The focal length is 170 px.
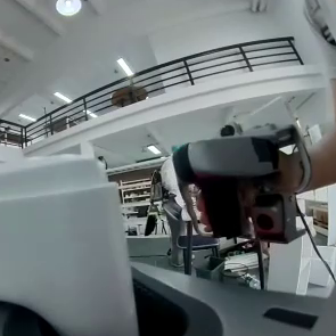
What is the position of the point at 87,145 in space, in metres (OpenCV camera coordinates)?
(-1.823, -0.566, 3.651)

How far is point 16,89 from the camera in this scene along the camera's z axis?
147.60 inches

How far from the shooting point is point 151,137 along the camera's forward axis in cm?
447.5

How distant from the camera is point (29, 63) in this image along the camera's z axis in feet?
11.404

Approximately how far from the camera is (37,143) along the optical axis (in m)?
3.634

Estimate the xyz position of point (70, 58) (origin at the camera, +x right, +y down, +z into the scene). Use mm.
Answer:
(-2513, -3233, 3944)

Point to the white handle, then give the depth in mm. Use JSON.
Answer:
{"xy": [74, 271], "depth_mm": 49}

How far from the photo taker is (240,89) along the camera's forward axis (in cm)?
354.7

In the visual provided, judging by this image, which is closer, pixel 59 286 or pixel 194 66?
pixel 59 286

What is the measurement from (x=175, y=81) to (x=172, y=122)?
3.019 feet

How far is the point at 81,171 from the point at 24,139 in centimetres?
560.5

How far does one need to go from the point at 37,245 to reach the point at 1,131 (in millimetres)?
5172

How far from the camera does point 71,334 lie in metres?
0.047

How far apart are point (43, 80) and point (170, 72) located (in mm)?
3706

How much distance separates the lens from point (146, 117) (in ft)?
12.007

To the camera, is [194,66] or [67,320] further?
[194,66]

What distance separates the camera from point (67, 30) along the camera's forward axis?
3267 mm
